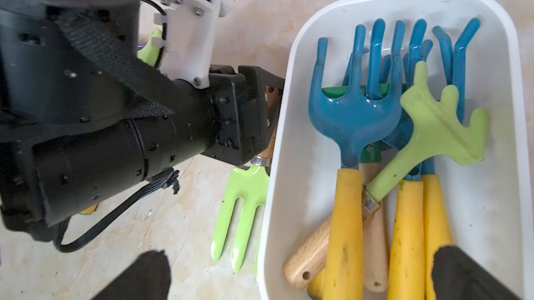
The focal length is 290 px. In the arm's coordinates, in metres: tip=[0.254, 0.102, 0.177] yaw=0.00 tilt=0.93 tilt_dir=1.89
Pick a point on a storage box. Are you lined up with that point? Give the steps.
Storage box: pixel (522, 122)
Spot straight below the gripper: (360, 257)
Gap right in the image ≈ 0.101 m
Gap up in the image ≈ 0.069 m
Image right, in the arm's axes = (cos(yaw), sin(yaw)) = (cos(0.00), sin(0.00)) = (1.000, 0.000)
Image up, in the arm's axes = (-sin(yaw), cos(yaw)) = (0.000, 1.000)
Move = gap right * image right + gap up * image up = 0.101 * (1.000, 0.000) + 0.069 * (0.000, 1.000) = (0.101, 0.069) m
Target = tip + move = (0.254, 0.102) + (0.101, 0.069) = (0.355, 0.171) m
Distance to move = sqrt(0.101^2 + 0.069^2) = 0.122 m
Lined up (within 0.02 m)? 0.122 >= 0.02, so no
